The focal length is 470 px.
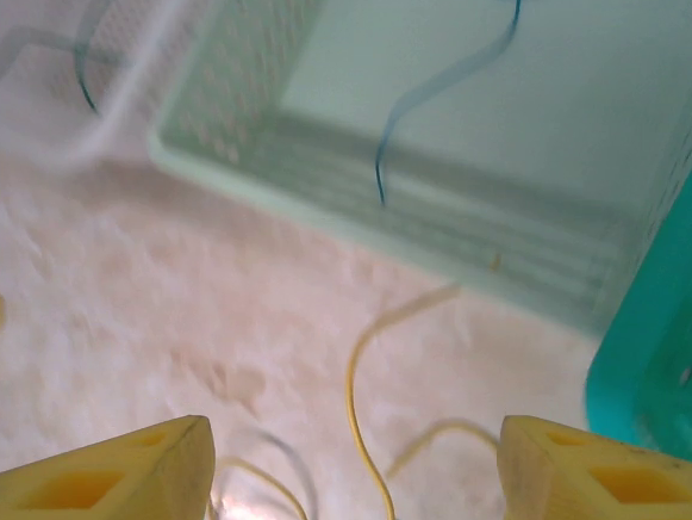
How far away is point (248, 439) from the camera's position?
288 millimetres

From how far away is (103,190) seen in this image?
0.37 meters

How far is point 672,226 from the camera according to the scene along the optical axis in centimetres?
14.2

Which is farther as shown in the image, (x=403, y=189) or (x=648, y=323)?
(x=403, y=189)

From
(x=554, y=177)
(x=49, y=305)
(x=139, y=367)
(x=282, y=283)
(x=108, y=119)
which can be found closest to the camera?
(x=108, y=119)

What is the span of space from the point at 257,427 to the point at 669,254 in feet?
0.78

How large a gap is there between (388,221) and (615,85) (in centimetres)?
14.6

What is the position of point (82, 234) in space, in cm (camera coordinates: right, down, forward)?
(-20.6, -2.0, 36.7)

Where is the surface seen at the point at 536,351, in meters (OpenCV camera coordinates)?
(0.100, 0.048, 0.243)

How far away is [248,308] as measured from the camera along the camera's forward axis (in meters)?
0.31

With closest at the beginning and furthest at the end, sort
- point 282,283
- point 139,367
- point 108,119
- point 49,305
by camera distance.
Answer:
point 108,119
point 282,283
point 139,367
point 49,305

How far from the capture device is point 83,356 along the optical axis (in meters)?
0.34

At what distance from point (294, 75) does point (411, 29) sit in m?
0.08

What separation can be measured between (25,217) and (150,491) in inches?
16.11

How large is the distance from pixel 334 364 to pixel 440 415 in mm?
68

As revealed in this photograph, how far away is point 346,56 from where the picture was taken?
0.32 metres

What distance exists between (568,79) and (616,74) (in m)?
0.02

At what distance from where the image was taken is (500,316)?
0.830ft

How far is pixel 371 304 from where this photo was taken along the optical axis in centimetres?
27.9

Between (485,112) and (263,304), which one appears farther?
(263,304)

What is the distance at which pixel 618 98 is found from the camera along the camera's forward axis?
252mm

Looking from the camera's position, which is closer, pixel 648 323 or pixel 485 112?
pixel 648 323

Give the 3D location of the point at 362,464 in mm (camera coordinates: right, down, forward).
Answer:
(9, 115, 262)
